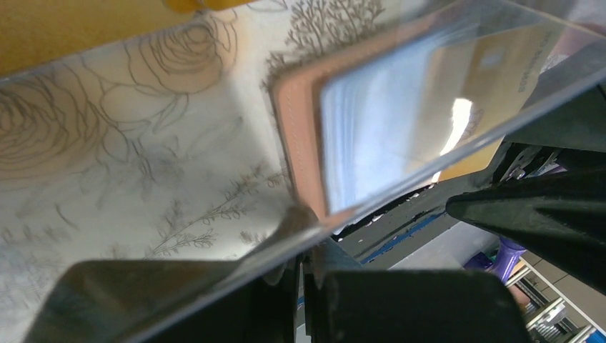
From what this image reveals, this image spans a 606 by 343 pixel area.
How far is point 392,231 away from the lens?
9.74 inches

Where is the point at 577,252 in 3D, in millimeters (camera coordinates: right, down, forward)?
(102, 29, 114)

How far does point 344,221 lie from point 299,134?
7.5 centimetres

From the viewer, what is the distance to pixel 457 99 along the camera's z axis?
0.464 feet

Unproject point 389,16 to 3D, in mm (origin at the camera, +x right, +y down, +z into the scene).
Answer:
(28, -51, 99)

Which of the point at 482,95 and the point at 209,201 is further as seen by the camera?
the point at 482,95

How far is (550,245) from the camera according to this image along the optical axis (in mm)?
118

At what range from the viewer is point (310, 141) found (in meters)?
0.119

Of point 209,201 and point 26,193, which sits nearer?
point 26,193

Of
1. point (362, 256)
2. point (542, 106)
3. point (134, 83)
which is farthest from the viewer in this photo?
point (362, 256)

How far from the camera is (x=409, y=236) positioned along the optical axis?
273 millimetres

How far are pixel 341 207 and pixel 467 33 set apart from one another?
0.311 feet

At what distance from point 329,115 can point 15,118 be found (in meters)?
0.087

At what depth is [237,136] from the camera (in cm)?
10.1

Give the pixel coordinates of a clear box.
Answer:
(207,236)

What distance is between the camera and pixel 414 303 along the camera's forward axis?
0.031 metres

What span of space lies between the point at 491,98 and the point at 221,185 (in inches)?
5.28

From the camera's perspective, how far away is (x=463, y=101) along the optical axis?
144 mm
